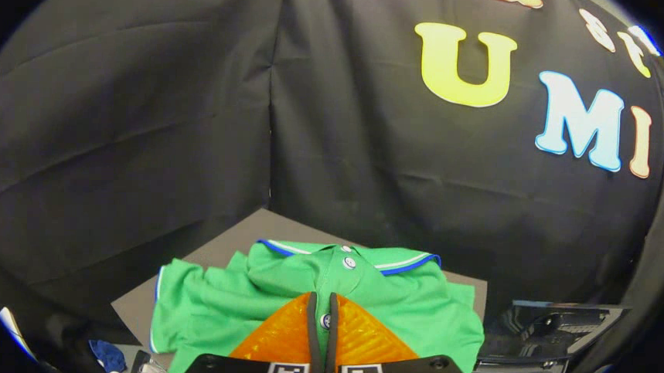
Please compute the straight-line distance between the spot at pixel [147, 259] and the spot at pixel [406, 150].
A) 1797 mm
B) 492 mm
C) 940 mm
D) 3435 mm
C
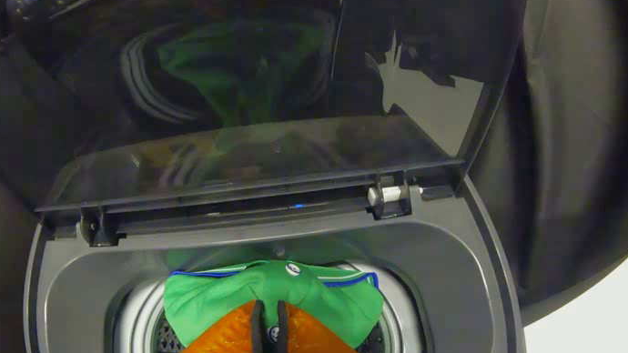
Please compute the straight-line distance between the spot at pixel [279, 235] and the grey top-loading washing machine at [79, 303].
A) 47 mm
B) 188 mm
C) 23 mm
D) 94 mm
B
